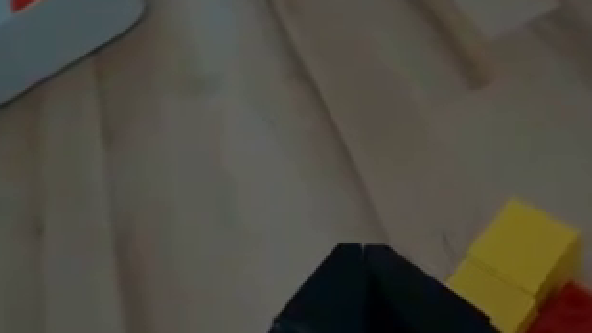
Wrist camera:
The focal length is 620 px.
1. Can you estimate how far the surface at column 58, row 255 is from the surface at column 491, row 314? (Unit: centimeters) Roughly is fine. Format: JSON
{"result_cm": 25}
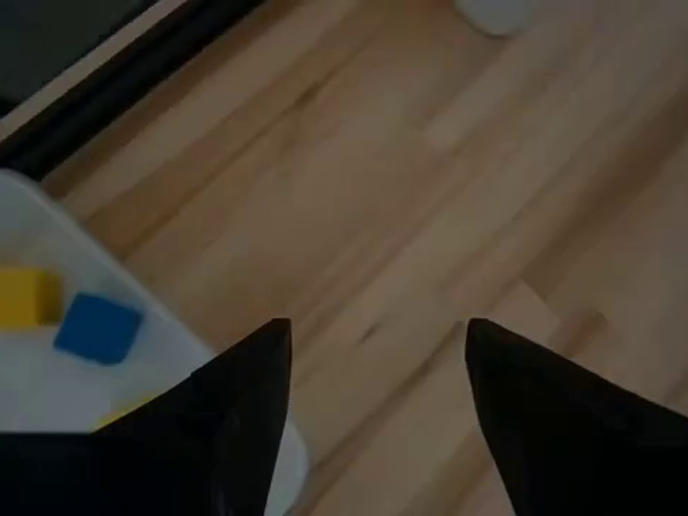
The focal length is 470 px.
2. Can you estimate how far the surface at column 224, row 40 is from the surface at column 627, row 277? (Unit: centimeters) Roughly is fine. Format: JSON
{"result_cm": 32}
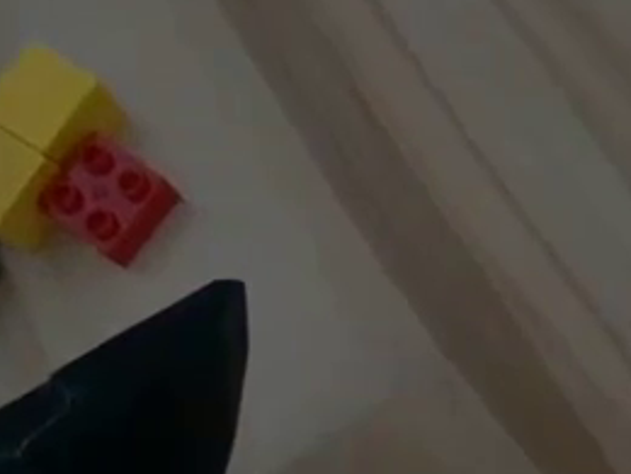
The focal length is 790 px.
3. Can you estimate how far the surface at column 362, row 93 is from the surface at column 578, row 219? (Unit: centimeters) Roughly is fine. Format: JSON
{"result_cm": 9}
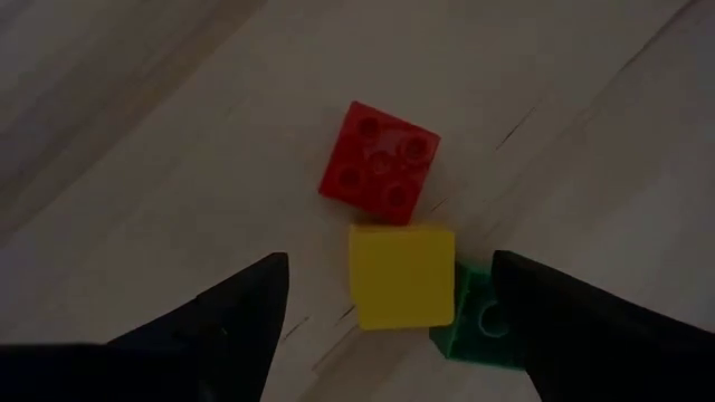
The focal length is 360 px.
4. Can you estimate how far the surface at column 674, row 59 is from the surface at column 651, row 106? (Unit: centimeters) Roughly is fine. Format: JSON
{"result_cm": 2}
